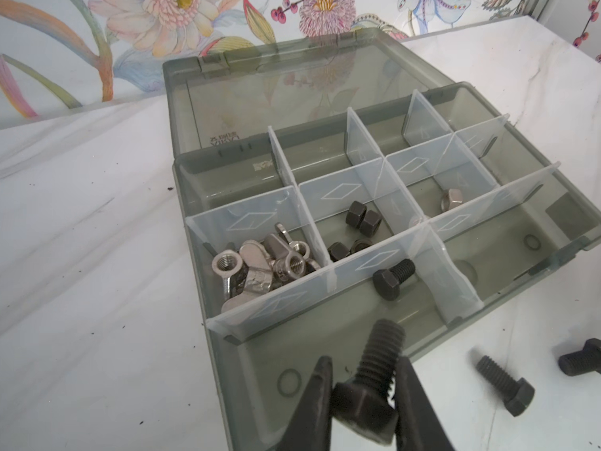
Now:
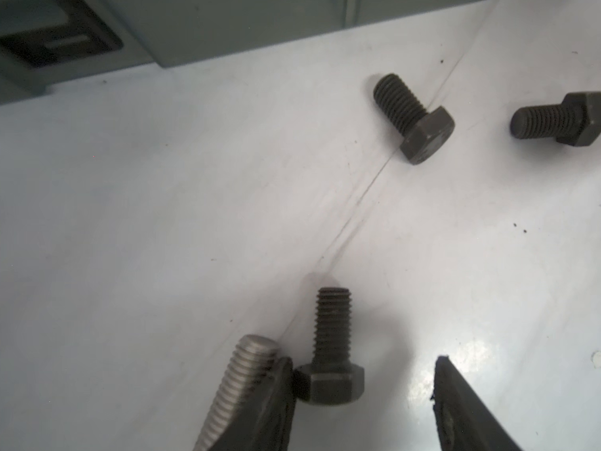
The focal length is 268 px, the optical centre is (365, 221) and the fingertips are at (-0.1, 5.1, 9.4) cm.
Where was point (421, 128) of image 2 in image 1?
[519, 400]
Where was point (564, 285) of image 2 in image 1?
out of view
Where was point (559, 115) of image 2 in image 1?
[589, 362]
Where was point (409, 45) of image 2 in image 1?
[483, 326]
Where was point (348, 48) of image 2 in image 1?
[453, 339]
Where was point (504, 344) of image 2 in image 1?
out of view
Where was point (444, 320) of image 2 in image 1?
out of view
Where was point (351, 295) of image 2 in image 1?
out of view
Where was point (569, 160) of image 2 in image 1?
out of view
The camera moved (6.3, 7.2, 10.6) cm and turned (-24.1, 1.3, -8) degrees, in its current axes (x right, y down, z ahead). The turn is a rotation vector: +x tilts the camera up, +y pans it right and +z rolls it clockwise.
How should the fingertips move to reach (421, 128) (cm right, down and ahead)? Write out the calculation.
In image 1: (519, 400)
Lens distortion: small, but non-square pixels can throw off triangulation
Estimated depth ≈ 9.8 cm
Right of the camera ≈ 2.1 cm
Down from the camera ≈ -3.2 cm
From the fingertips = (right, down, depth) - fingertips = (2.1, -3.2, 9.8) - (-0.1, 5.1, 9.4) = (2.2, -8.3, 0.4) cm
Would the fingertips close on that exact spot? no
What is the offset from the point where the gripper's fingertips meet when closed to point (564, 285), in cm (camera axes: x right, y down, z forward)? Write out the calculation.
In image 1: out of view, so can't triangulate
Estimated depth ≈ 12.6 cm
Right of the camera = (x - centre x) * depth / focal length = (564 - 365) * 12.6 / 268 = 9.4 cm
Down from the camera = (y - centre y) * depth / focal length = (285 - 221) * 12.6 / 268 = 3.0 cm
From the fingertips = (right, down, depth) - fingertips = (9.4, 3.0, 12.6) - (-0.1, 5.1, 9.4) = (9.5, -2.1, 3.2) cm
Would the fingertips close on that exact spot? no
